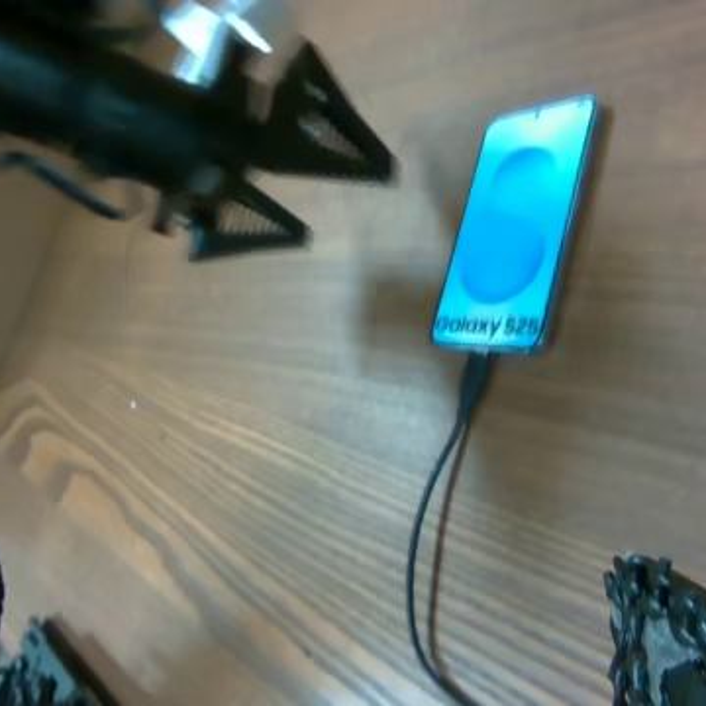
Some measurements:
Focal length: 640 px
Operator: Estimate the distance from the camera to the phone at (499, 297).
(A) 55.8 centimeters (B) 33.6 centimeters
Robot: B
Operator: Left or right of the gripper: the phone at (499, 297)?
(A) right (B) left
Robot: A
